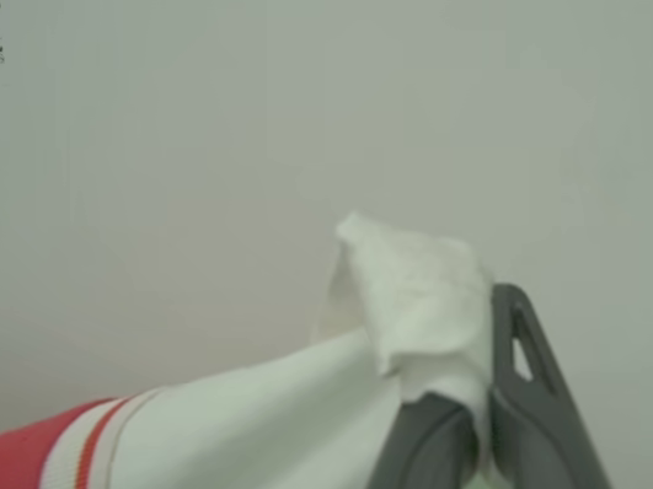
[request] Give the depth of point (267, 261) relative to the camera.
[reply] 0.34 meters or so.
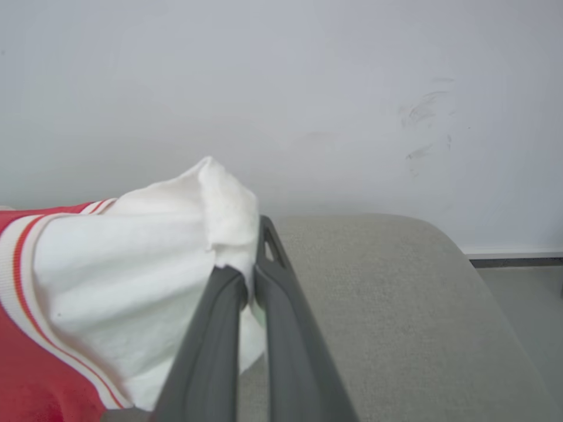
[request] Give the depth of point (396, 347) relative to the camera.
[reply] 0.32 meters or so.
